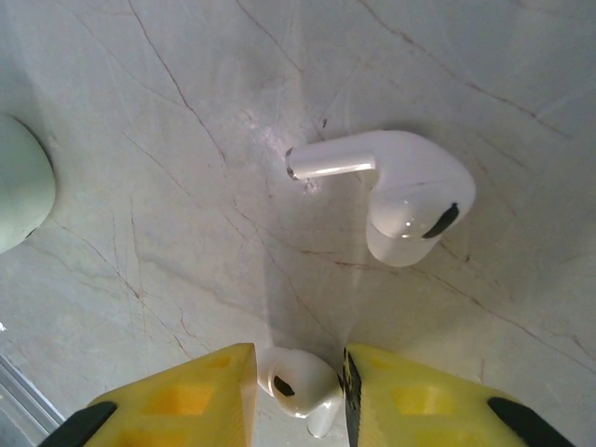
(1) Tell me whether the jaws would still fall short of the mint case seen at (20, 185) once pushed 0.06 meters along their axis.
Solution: No.
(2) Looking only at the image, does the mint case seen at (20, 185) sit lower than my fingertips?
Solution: No.
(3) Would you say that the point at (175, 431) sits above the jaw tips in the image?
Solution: No.
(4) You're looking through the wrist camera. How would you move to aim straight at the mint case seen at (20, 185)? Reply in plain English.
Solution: Move the gripper 0.080 meters to the left and 0.036 meters up.
